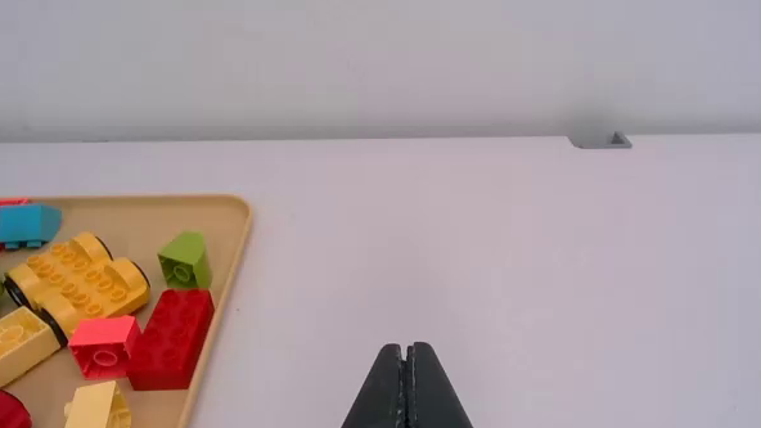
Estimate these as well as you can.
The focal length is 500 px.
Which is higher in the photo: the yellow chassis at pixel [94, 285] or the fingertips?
the yellow chassis at pixel [94, 285]

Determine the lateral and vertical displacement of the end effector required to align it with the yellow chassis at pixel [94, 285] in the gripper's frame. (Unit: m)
left: 0.209 m / down: 0.136 m

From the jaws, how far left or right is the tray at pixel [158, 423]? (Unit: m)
left: 0.134 m

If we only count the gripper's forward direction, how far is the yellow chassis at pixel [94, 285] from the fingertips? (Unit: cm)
approx. 20.6 cm

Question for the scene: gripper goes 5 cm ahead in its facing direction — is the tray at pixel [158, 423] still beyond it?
yes

